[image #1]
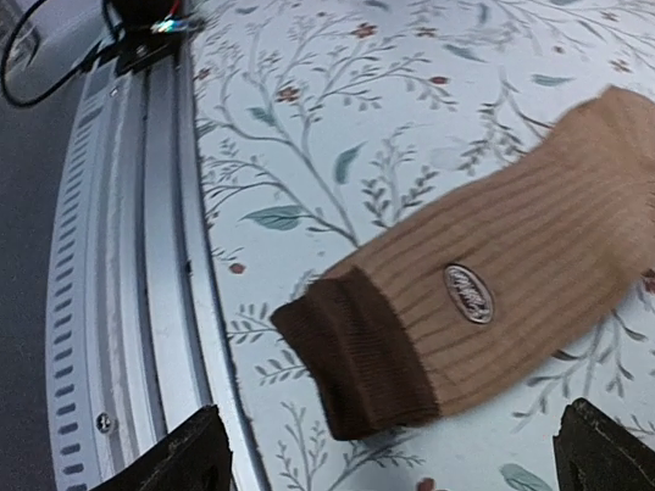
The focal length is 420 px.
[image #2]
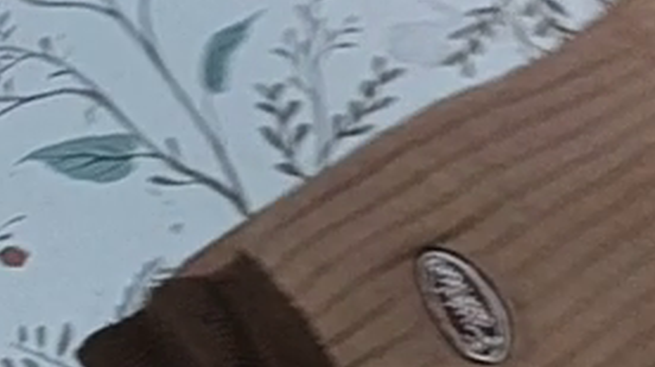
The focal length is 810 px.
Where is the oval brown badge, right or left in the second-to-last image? right
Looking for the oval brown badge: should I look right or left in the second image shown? right
